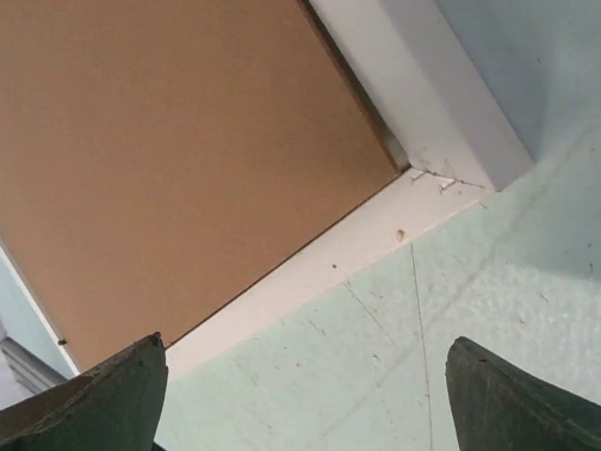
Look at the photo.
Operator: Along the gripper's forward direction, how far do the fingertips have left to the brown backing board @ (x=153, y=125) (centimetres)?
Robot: Around 11.8 cm forward.
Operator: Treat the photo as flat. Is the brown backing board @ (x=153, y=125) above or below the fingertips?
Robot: The brown backing board @ (x=153, y=125) appears above the fingertips in the photo.
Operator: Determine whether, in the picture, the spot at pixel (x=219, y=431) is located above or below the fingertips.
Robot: The spot at pixel (x=219, y=431) appears below the fingertips in the picture.
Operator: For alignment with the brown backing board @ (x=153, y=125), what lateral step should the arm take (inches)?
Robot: About 2.7 in left.
